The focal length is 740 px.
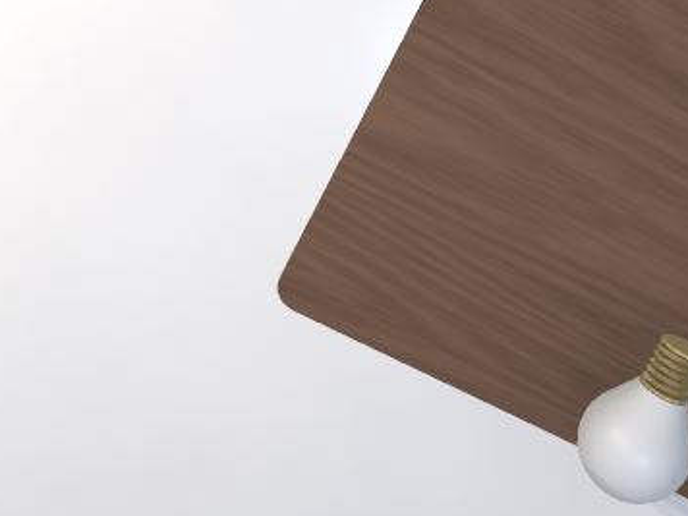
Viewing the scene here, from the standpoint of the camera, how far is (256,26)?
0.764 feet

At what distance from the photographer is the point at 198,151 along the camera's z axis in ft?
0.818

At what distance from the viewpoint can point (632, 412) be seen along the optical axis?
0.237 meters

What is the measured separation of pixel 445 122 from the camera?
23.7cm

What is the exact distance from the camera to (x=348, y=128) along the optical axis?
0.242 m

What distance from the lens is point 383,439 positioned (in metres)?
0.282

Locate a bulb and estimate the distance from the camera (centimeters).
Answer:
(644, 428), 23.4 centimeters

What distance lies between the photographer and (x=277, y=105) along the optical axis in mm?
241

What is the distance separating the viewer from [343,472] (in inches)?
11.35
